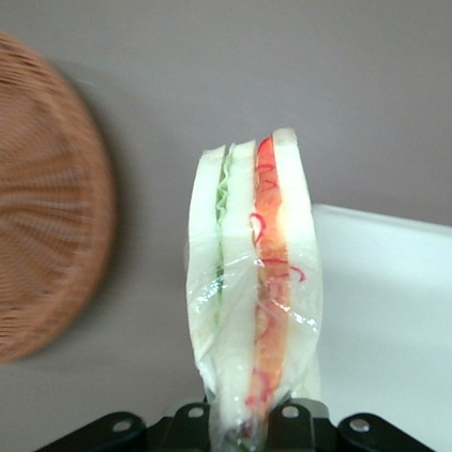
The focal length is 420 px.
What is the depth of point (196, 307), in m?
0.15
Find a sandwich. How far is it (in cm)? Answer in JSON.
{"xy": [253, 273], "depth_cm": 14.9}
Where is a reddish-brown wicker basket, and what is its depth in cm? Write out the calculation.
Location: (16, 198)
Edge pixels: (29, 50), (29, 353)
Apparent size = 353 − 50 = 303 px
True size ≈ 24.6 cm
Depth = focal length × true size / apparent size = 420 × 24.6 / 303 = 34.1 cm
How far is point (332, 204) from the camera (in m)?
0.39
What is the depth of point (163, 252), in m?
0.39
